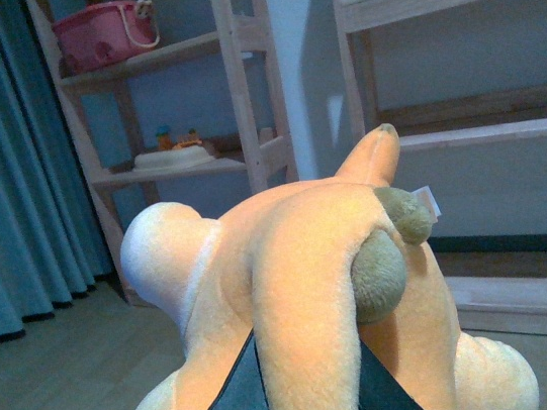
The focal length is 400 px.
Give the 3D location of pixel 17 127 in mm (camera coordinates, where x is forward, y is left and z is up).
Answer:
(1393, 905, 274)

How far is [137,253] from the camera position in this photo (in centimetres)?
16.9

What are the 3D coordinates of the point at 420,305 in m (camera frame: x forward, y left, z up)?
(0.111, -0.040, -0.028)

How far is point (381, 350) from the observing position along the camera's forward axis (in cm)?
10.7

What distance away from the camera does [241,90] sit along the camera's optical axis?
903mm

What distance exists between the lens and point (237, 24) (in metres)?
0.94

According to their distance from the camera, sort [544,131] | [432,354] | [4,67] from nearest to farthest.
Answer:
[432,354] < [544,131] < [4,67]

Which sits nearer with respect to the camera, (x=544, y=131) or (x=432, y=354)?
(x=432, y=354)

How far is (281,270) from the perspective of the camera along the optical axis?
0.08m

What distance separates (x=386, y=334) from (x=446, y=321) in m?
0.02

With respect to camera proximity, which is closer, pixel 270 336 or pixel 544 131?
pixel 270 336

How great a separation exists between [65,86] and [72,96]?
0.03m

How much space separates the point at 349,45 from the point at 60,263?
1.35m

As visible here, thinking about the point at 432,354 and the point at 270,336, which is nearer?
the point at 270,336

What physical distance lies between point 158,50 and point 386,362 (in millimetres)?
1025

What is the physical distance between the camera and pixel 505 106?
103.4cm

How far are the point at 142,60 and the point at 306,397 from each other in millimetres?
1090

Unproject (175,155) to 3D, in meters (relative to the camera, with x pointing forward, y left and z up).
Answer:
(1.122, 0.275, 0.140)

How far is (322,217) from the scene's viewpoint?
0.09m

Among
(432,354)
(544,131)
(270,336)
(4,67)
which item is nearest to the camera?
(270,336)

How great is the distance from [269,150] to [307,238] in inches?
37.19

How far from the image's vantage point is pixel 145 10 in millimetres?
1037

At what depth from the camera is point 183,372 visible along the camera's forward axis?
12.7 cm
